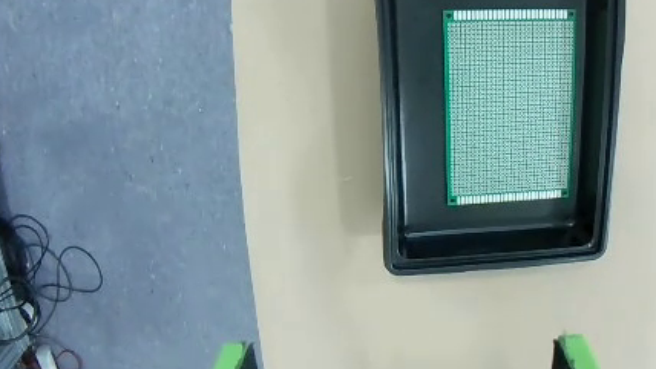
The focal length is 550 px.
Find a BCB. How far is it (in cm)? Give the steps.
Position in the image: (511, 107)
Endpoints: (509, 9), (509, 201)
Span in the image = 201 - 9 = 192 px
True span ≈ 11.8 cm
Distance from the camera = focal length × true span / span in the image = 550 × 11.8 / 192 = 33.8 cm
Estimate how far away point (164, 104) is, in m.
1.160
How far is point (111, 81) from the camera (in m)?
1.131
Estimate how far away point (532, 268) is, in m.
0.367
